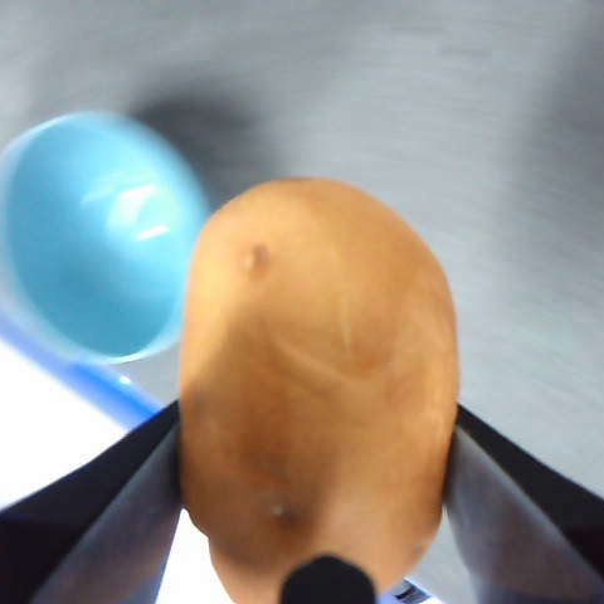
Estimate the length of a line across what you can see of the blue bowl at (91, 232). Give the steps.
Actual size ≈ 12.3 cm
Edge pixels: (60, 353), (117, 115)
Apparent size = √((117 − 60)² + (353 − 115)²) = 245 px
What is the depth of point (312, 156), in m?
0.287
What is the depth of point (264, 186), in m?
0.109
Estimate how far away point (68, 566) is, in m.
0.073
